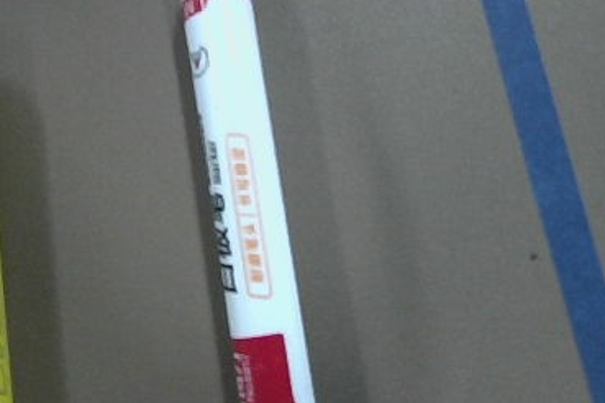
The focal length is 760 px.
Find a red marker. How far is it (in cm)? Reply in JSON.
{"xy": [256, 267], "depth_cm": 15.5}
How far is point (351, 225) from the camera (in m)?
0.169
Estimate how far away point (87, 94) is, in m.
0.175
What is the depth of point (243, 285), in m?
0.155
